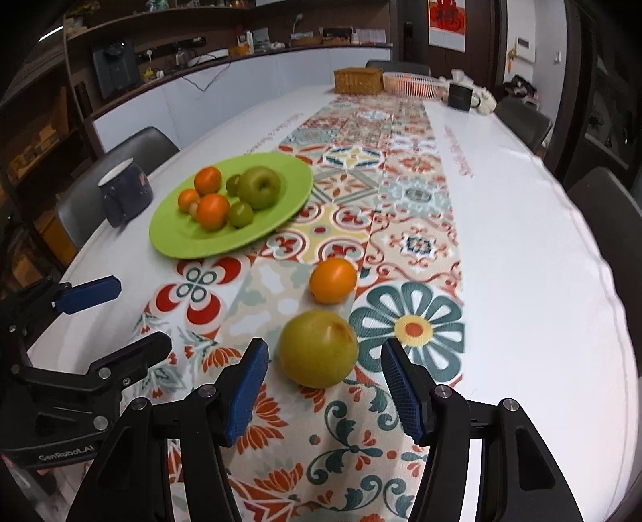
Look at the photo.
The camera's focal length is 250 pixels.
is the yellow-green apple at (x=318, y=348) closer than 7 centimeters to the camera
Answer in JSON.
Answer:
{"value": false}
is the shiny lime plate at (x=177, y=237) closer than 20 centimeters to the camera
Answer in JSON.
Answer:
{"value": false}
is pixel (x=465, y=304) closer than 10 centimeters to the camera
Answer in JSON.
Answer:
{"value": false}
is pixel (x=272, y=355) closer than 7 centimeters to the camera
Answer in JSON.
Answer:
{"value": false}
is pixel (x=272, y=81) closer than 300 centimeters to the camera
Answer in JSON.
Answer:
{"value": true}
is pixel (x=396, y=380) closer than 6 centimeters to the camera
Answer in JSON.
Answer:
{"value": false}
